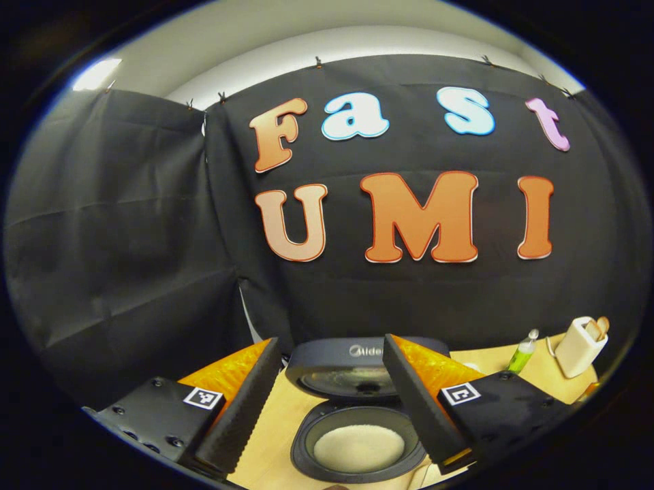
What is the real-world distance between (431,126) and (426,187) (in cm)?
24.1

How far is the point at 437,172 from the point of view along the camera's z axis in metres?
0.549

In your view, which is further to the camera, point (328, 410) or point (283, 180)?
point (283, 180)

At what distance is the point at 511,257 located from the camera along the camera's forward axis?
49.9cm

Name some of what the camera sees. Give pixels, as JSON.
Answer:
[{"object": "open rice cooker", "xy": [360, 435]}]

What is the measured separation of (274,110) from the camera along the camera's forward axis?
73.8cm

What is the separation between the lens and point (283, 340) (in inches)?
41.53

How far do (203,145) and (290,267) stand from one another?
83.4cm

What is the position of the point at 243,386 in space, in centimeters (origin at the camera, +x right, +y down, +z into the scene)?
(-3.9, 7.5, 7.6)

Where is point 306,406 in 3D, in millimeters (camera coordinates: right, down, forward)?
(-58, 519, 451)

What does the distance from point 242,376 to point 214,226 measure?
95.7 cm

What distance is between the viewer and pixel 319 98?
2.180 ft

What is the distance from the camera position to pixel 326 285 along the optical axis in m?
0.784

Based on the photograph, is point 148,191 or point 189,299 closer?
point 148,191

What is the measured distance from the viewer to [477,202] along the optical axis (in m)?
0.515

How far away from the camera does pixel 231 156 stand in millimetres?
877

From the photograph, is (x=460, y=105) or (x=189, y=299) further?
(x=189, y=299)

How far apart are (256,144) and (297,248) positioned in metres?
0.530
